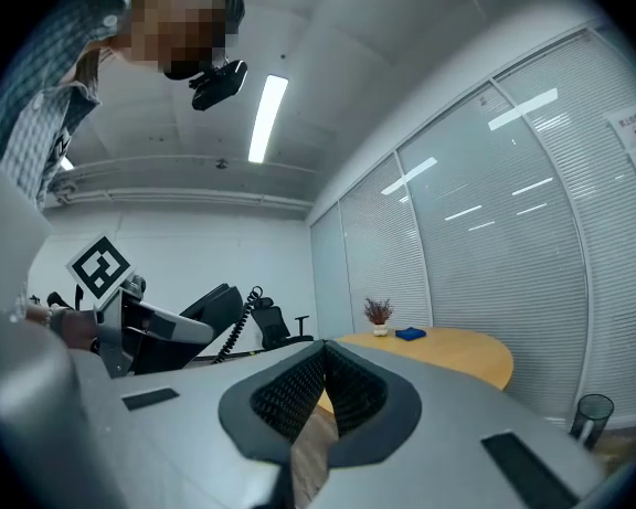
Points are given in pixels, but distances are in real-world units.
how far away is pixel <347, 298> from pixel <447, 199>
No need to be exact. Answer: ~1.6 m
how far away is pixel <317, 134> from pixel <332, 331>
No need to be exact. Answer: ~3.1 m
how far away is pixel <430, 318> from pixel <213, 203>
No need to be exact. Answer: ~3.6 m
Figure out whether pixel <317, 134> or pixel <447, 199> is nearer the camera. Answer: Pixel <447, 199>
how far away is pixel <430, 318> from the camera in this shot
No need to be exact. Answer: ~1.1 m
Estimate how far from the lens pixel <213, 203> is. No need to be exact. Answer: ~2.8 m
